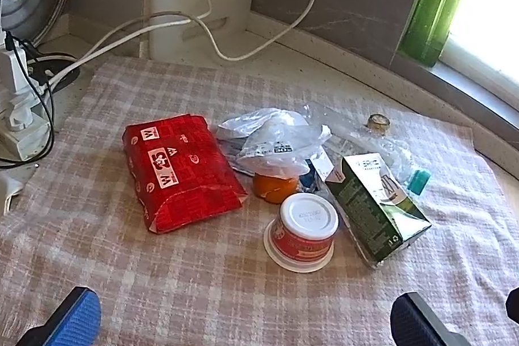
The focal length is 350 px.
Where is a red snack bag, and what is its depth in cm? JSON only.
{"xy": [181, 170], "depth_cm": 33.1}
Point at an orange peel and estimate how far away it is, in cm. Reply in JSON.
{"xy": [273, 187], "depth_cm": 35.5}
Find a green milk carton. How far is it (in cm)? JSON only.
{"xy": [377, 210], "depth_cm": 31.4}
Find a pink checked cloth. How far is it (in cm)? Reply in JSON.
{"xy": [218, 301], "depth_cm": 29.4}
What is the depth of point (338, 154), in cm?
45.2
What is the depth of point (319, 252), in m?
0.313
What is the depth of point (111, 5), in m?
0.520
